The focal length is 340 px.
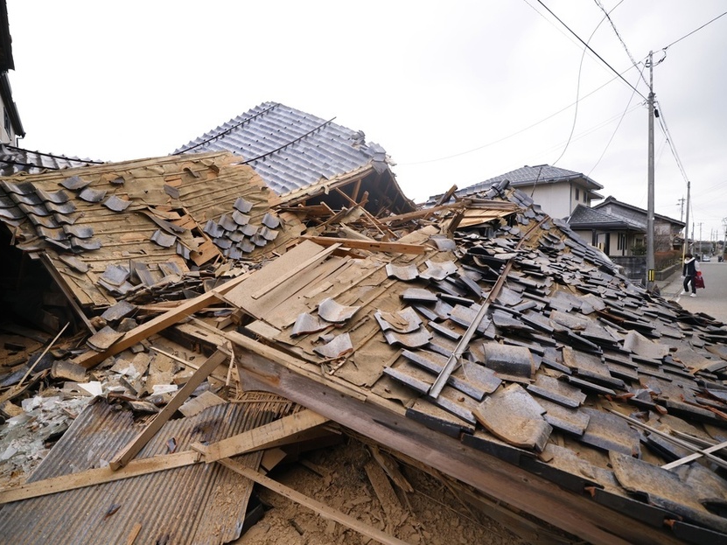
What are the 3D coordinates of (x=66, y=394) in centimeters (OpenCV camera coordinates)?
(-362, 148, 401)

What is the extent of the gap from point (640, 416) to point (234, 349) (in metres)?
3.64

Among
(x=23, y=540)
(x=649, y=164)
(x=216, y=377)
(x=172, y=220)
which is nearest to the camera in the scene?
(x=23, y=540)

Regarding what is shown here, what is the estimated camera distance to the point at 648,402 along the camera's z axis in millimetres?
3151

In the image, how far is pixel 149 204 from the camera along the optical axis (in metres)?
6.92

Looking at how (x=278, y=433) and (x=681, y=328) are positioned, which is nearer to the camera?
(x=278, y=433)

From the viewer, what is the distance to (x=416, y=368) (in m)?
2.96

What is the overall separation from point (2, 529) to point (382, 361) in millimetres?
3262

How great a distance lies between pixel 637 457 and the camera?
2506mm

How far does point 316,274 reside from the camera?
14.2ft

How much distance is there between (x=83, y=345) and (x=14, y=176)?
3493 mm

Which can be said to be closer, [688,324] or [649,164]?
[688,324]

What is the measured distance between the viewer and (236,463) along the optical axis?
3.28 m

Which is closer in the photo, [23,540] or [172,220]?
[23,540]

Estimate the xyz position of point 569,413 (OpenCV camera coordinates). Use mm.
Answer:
(1597, 1095, 2774)

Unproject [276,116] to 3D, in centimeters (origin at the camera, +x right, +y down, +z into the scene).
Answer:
(-352, -622, 1358)

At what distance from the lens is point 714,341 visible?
5446 millimetres

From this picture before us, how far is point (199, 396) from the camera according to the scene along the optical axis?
13.4 feet

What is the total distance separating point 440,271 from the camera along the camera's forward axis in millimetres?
4649

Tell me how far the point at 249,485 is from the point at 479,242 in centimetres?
552

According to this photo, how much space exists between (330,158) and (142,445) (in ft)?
30.9

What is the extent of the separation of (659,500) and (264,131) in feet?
44.6

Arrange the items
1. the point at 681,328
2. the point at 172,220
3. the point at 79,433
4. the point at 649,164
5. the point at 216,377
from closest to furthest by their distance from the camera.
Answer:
1. the point at 79,433
2. the point at 216,377
3. the point at 681,328
4. the point at 172,220
5. the point at 649,164
